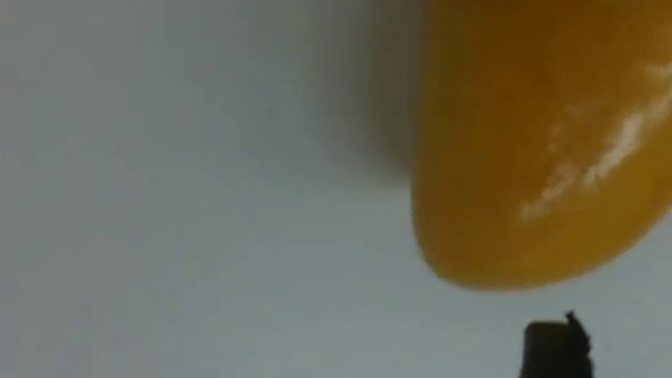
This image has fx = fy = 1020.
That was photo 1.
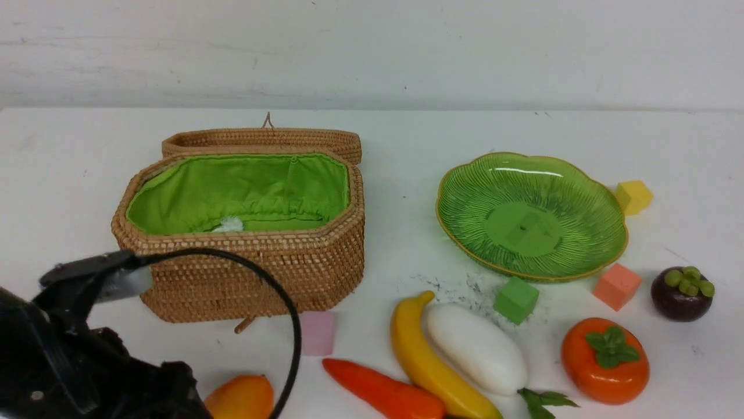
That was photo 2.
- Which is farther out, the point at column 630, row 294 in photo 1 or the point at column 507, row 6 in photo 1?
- The point at column 630, row 294 in photo 1 sits farther back.
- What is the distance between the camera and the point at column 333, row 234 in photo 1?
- Somewhere near 20.8cm.
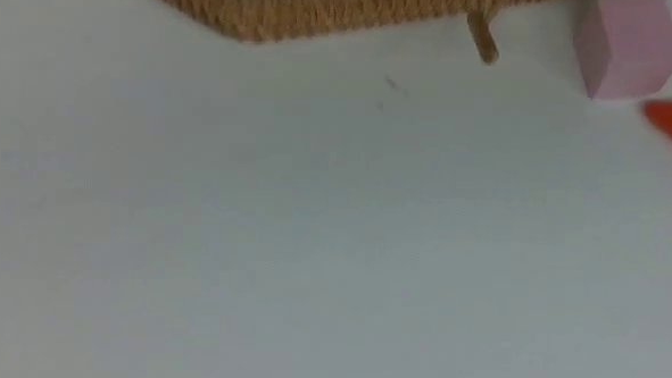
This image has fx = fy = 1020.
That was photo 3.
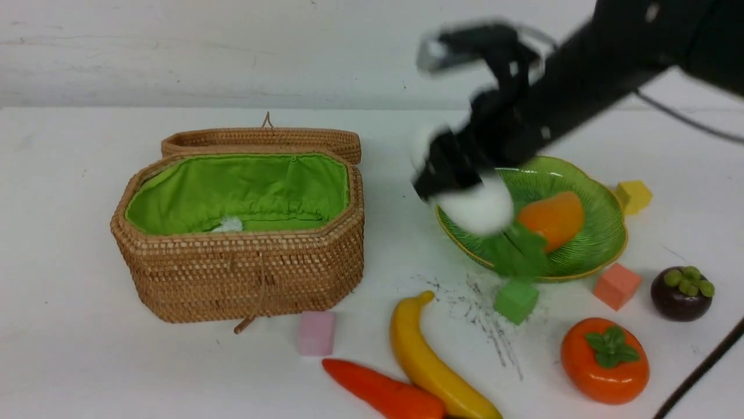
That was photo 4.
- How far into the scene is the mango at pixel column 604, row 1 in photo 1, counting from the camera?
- 16.0cm.
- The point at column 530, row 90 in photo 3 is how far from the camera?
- Looks like 48.3cm.
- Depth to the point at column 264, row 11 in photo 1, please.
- The depth is 19.5cm.
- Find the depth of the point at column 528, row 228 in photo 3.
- About 45.0cm from the camera.
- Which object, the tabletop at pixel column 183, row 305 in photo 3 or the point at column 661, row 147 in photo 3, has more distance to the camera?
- The point at column 661, row 147 in photo 3 is deeper.
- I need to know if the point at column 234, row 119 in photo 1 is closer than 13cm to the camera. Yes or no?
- No
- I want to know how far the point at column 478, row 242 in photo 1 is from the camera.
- 17.3cm from the camera.
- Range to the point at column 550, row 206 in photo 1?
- Around 16.8cm.
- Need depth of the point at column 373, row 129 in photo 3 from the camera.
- Roughly 46.1cm.
